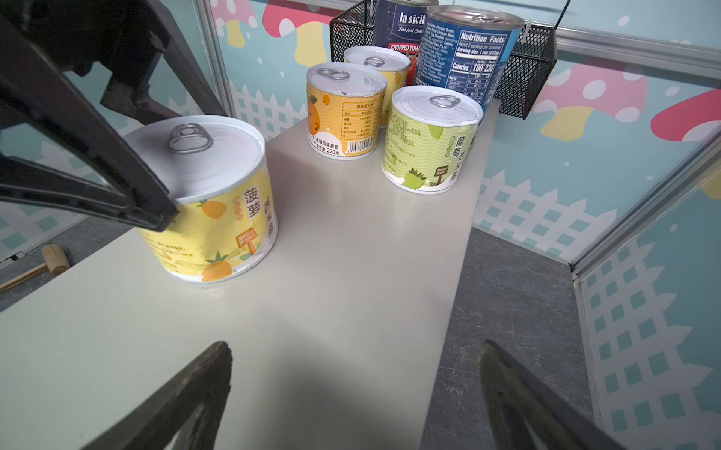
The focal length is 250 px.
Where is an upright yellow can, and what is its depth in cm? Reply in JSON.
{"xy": [218, 218], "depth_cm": 12.3}
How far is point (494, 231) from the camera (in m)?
0.73
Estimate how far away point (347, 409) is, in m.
0.12
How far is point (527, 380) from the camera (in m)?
0.07
